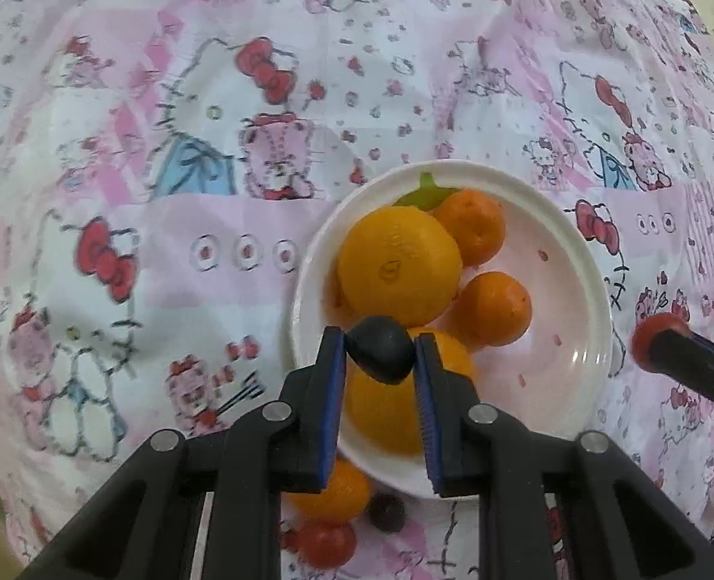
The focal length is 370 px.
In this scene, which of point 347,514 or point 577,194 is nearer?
point 347,514

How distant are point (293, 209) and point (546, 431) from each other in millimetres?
201

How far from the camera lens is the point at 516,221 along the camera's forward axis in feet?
0.745

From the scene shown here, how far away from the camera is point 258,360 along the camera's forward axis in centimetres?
18.1

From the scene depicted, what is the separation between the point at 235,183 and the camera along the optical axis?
7.67 inches

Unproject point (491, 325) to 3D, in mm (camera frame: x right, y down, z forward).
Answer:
(70, 20, 188)

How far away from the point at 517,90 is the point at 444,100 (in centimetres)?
8.5

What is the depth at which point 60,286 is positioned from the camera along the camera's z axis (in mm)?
155

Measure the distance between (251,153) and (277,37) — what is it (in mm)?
102

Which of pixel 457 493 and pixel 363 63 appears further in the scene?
pixel 363 63

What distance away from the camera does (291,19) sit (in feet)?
0.749

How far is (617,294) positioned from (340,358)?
0.765ft

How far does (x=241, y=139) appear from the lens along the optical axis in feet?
0.660

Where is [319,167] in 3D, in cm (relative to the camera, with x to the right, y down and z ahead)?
(-2.3, -7.1, 21.0)

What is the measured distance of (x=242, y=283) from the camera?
0.185m

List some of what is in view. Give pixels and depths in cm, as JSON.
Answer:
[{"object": "dark grape", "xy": [381, 348], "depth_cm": 11.1}, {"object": "white plate", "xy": [568, 248], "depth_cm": 22.0}, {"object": "red tomato", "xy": [327, 543], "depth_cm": 16.1}]

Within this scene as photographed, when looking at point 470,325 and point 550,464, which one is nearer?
point 550,464

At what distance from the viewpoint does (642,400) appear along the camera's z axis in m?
0.224
